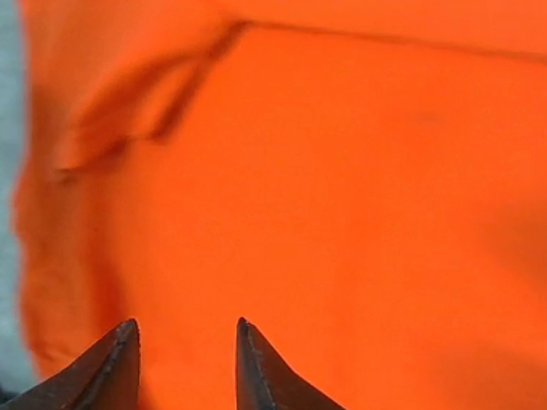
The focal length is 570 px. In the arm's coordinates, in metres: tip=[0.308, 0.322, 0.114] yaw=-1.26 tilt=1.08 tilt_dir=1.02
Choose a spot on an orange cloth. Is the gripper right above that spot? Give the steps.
Orange cloth: pixel (370, 139)
Going straight down, the gripper lands at: (398, 293)
Gap right in the picture ≈ -0.013 m
Gap up in the picture ≈ 0.056 m
Picture right, in the arm's axes = (cos(yaw), sin(yaw)) = (cos(-1.26), sin(-1.26)) = (0.306, -0.952)
Picture up, in the arm's axes = (-sin(yaw), cos(yaw)) = (0.952, 0.306)
Move = gap right × picture right + gap up × picture up = -0.013 × (0.306, -0.952) + 0.056 × (0.952, 0.306) = (0.049, 0.030) m
Goal = tip + move = (0.308, 0.322) + (0.049, 0.030) = (0.357, 0.352) m
Length of the move = √(0.049² + 0.030²) = 0.057 m
Lined up (within 0.02 m)? 0.057 ≥ 0.02, so no
